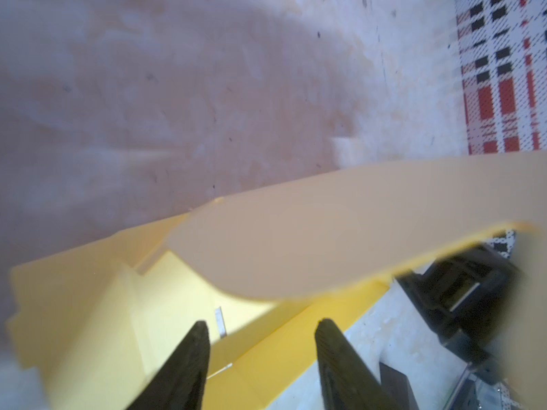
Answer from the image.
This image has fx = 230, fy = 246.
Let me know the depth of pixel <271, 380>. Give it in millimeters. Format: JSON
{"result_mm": 147}
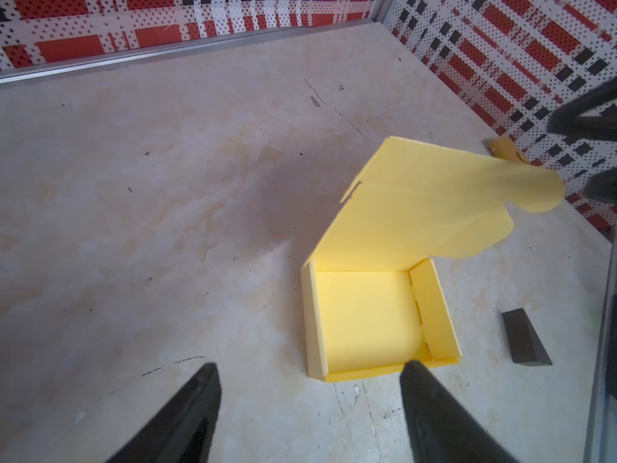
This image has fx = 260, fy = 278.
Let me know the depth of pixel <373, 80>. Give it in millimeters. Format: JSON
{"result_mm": 517}
